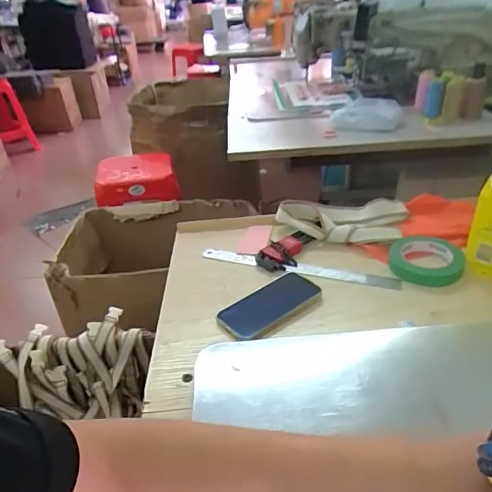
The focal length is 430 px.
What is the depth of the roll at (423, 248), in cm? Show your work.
Edges: (388, 256), (465, 267)
Physical size ≈ 12.2 cm
Size in pixels = √((465 − 388)² + (267 − 256)²) = 78 px
Depth = focal length × physical size / size in pixels = 430 × 12.2 / 78 = 67.3 cm
